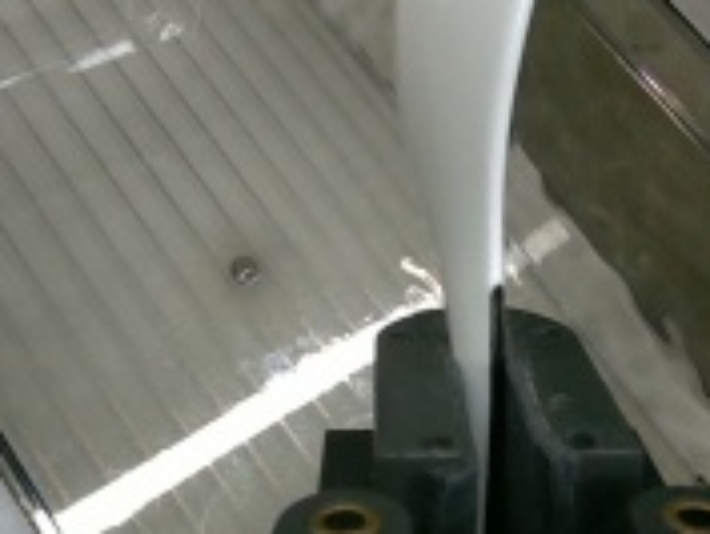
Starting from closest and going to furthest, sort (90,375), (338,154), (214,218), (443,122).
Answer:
1. (443,122)
2. (90,375)
3. (214,218)
4. (338,154)

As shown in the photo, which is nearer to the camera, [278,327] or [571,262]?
[278,327]

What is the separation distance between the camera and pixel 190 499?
0.201 meters

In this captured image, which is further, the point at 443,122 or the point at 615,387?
the point at 615,387

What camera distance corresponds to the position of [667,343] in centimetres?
24.3

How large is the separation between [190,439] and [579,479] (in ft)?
0.493

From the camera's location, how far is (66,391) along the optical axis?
0.208 meters

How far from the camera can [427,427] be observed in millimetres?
80

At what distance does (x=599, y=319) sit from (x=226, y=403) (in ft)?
0.362

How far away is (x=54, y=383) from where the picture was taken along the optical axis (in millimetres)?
208

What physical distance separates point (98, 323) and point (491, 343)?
148 mm

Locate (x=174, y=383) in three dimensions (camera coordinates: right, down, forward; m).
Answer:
(-0.044, 0.029, 0.214)

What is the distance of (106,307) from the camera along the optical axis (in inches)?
8.64

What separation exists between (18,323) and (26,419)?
0.024m

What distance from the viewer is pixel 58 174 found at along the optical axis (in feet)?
0.770

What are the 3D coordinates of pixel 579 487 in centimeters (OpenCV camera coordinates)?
(1.9, 1.9, 7.2)

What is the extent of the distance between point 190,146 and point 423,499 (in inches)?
7.39

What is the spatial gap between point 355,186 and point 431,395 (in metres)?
0.173

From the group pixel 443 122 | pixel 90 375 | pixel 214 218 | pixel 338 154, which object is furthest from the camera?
pixel 338 154

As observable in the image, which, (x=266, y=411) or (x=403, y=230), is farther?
(x=403, y=230)

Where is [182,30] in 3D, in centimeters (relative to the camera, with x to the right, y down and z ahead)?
(-5.1, -7.0, 26.8)

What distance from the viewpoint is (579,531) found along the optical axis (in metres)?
0.072

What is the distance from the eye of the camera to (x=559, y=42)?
22.3 centimetres
